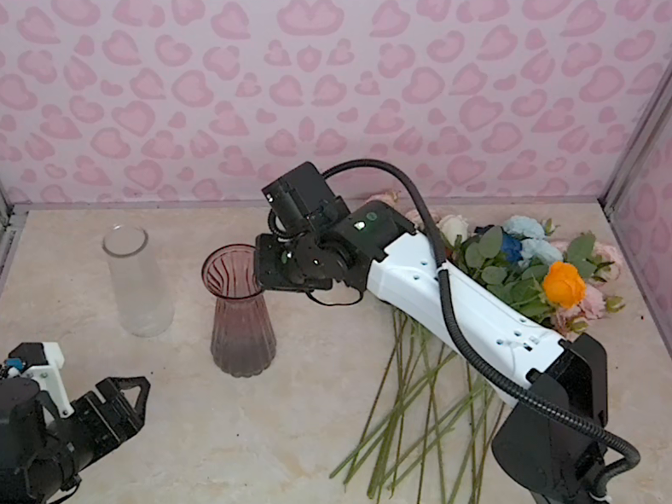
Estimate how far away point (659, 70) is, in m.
1.061
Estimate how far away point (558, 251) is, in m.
1.055
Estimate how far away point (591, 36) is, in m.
1.004
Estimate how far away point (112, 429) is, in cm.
65.9
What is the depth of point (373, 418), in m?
0.947
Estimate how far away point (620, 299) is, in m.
1.053
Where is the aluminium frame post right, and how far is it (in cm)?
(666, 104), 106.6 cm
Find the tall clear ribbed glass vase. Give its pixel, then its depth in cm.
(124, 240), 92.1 cm
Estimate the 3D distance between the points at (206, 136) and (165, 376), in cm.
43.8
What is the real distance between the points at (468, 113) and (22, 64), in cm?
75.7
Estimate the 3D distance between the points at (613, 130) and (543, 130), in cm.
12.9
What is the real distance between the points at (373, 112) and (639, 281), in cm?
57.9
